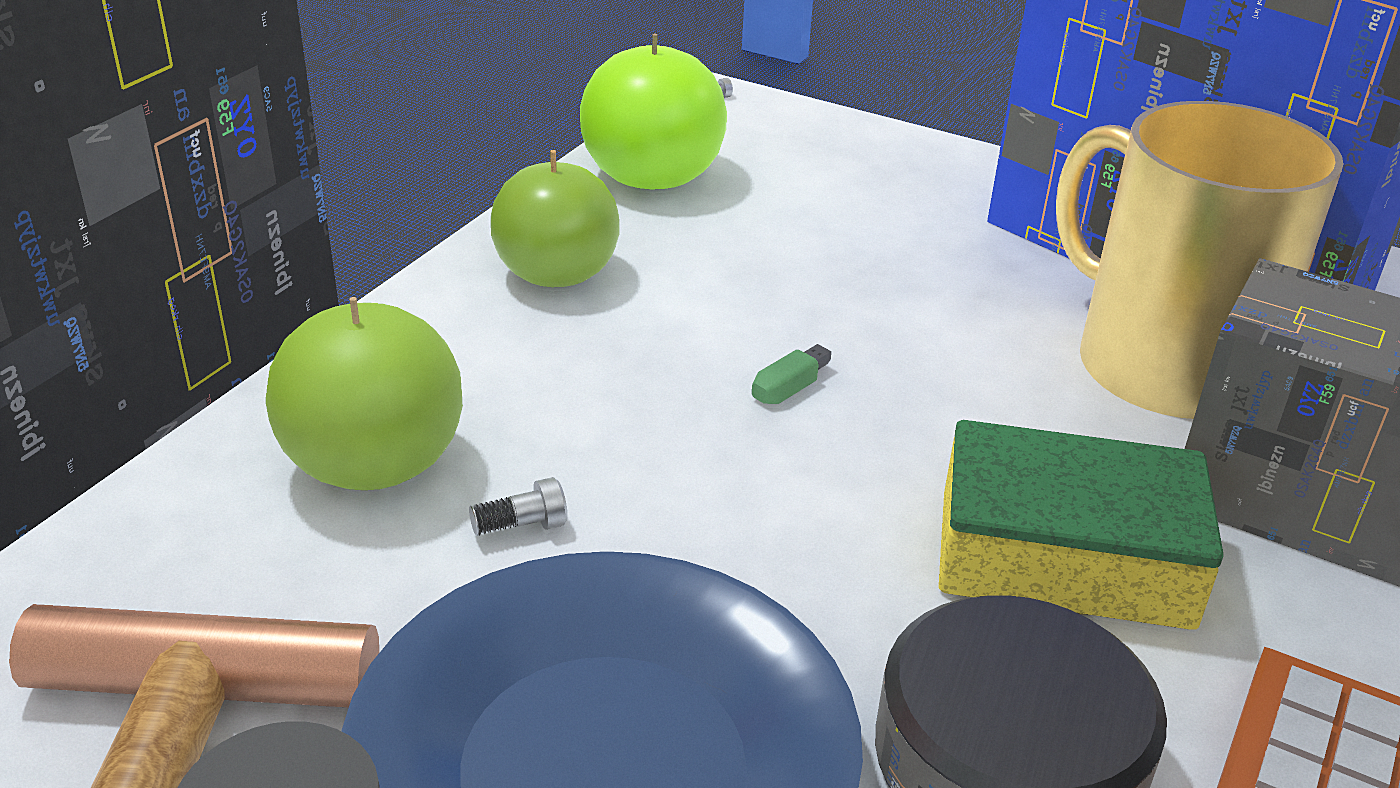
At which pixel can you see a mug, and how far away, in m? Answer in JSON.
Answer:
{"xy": [1189, 236], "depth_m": 0.554}

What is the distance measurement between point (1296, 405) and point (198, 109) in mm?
761

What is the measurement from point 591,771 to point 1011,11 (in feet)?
10.793

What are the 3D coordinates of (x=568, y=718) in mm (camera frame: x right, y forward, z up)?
(-42, 450, -104)

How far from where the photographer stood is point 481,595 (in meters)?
0.473

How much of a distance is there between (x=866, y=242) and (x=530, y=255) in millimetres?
177

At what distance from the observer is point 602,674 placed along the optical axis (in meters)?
0.466

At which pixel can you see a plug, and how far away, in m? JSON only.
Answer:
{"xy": [789, 374], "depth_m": 0.594}

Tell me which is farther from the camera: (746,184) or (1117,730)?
(746,184)

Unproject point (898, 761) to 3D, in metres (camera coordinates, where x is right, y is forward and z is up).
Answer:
(0.059, 0.422, -0.110)

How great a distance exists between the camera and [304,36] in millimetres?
3172

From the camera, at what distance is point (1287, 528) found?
530mm

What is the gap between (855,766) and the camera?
41.9 centimetres

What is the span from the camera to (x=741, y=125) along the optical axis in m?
0.813

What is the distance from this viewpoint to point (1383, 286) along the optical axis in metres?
0.693

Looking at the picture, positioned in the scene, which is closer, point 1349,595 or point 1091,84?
point 1349,595

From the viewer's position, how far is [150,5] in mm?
913

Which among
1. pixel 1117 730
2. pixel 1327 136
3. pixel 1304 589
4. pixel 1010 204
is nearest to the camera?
pixel 1117 730

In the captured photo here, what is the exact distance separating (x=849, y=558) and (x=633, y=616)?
0.090 meters
